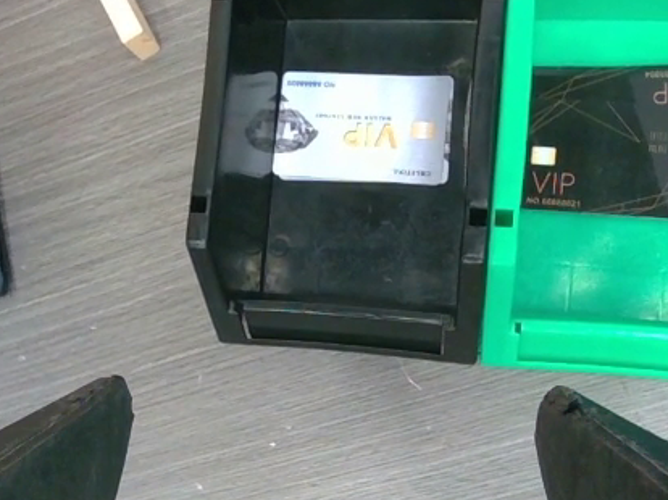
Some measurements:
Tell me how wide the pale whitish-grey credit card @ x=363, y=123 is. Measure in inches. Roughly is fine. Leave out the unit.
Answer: 2
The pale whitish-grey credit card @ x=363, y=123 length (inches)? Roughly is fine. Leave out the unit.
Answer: 3
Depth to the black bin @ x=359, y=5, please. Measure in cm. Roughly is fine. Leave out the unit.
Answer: 34
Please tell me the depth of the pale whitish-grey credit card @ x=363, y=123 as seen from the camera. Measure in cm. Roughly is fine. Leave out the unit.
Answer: 35
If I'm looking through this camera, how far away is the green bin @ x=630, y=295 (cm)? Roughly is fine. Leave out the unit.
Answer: 33
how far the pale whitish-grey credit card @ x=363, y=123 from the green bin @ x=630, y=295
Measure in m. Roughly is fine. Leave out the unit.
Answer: 0.15
